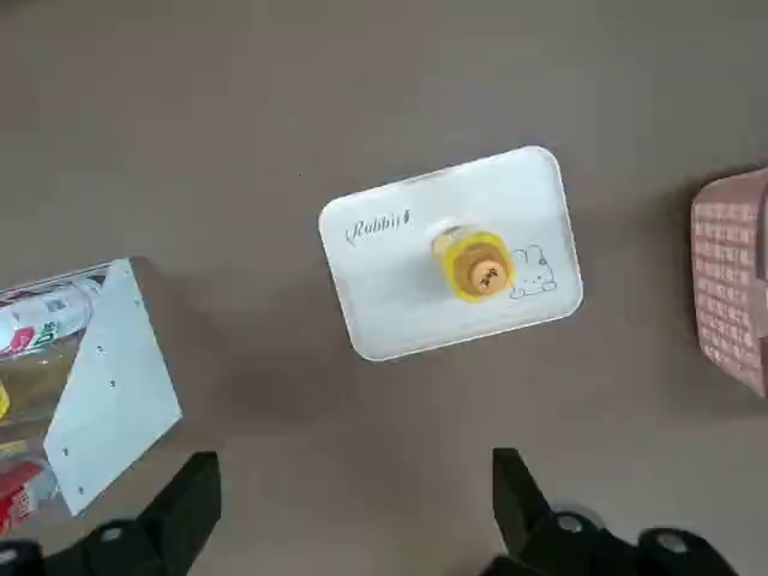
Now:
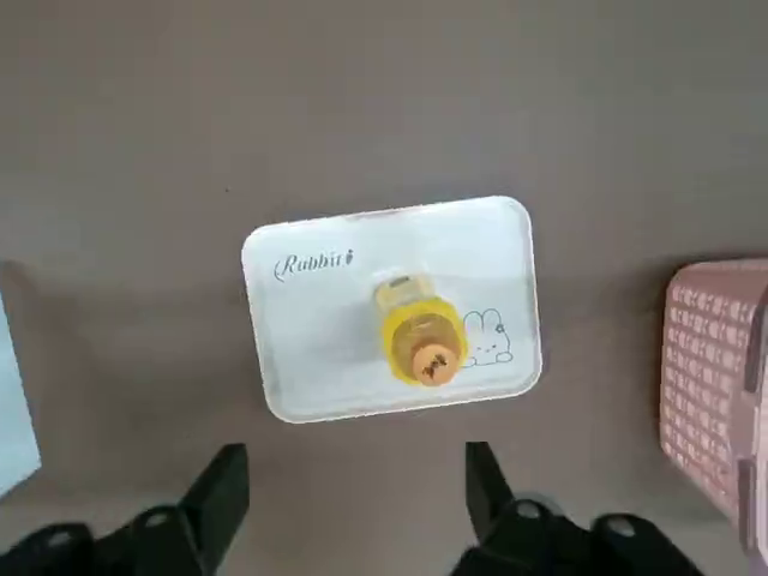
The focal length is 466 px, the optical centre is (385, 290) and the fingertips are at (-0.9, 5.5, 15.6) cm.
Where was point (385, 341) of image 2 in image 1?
[447, 271]
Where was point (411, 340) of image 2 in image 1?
[467, 263]
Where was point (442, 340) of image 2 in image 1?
[492, 258]
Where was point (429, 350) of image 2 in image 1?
[483, 266]
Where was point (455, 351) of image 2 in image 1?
[504, 266]
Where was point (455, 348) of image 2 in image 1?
[504, 264]
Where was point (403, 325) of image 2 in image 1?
[460, 255]
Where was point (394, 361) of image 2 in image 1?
[456, 285]
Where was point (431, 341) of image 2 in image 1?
[483, 259]
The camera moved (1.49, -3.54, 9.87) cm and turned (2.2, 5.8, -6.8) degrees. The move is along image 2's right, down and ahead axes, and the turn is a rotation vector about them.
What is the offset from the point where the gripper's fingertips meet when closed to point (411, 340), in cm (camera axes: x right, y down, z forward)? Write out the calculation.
In image 1: (467, 263)
Lens distortion: small
Without the rotation = (467, 263) rotated by (-2.2, -5.8, 6.8) degrees = (421, 288)
Disparity in y = 288 - 340 = -52 px
Pixels from centre = 288 - 290 = -2 px
Depth = (focal length · move down - pixels from centre · move ahead) / disparity = (466 · (-3.54) - (-2) · 9.87) / (-52) = (-1649.64 - (-19.74)) / (-52) = -1629.9 / (-52) = 31.3 cm
Right of the camera = (x - centre x) · depth / focal length = (411 - 385) · 31.3 / 466 = 1.7 cm
Down from the camera = (y - centre y) · depth / focal length = (340 - 290) · 31.3 / 466 = 3.4 cm
Offset = (right, down, depth) - fingertips = (1.7, 3.4, 31.3) - (-0.9, 5.5, 15.6) = (2.6, -2.1, 15.7) cm
Between the fingers? no
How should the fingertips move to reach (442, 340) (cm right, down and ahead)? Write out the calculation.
In image 1: (492, 258)
Lens distortion: small
Without the rotation = (492, 258) rotated by (-2.2, -5.8, 6.8) degrees = (445, 286)
Disparity in y = 286 - 340 = -54 px
Pixels from centre = 286 - 290 = -4 px
Depth = (focal length · move down - pixels from centre · move ahead) / disparity = (466 · (-3.54) - (-4) · 9.87) / (-54) = (-1649.64 - (-39.48)) / (-54) = -1610.16 / (-54) = 29.8 cm
Right of the camera = (x - centre x) · depth / focal length = (442 - 385) · 29.8 / 466 = 3.6 cm
Down from the camera = (y - centre y) · depth / focal length = (340 - 290) · 29.8 / 466 = 3.2 cm
Offset = (right, down, depth) - fingertips = (3.6, 3.2, 29.8) - (-0.9, 5.5, 15.6) = (4.5, -2.3, 14.2) cm
Between the fingers? no
